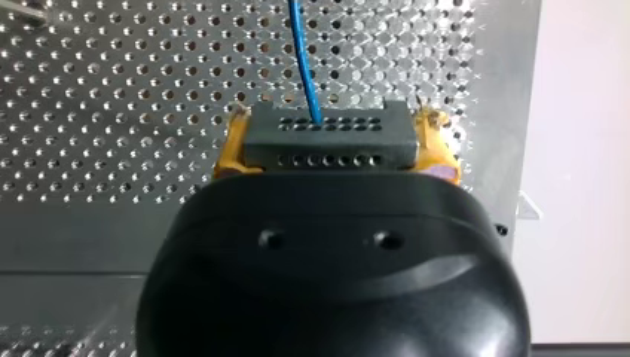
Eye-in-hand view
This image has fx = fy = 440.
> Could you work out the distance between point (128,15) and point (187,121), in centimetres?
Roughly 9.6 centimetres.
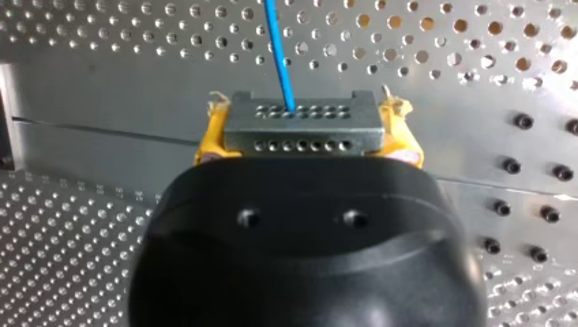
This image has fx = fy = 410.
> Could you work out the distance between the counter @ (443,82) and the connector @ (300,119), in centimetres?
Roughly 17.8 centimetres.
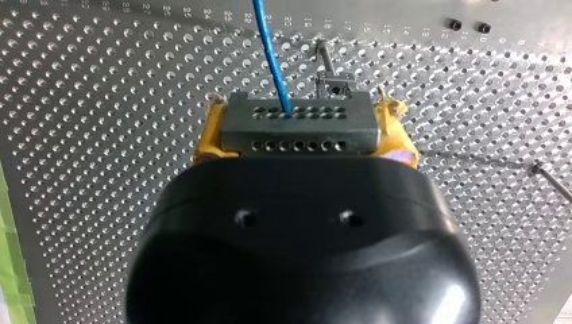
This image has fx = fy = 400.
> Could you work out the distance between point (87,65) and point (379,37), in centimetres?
Roughly 30.9 centimetres.
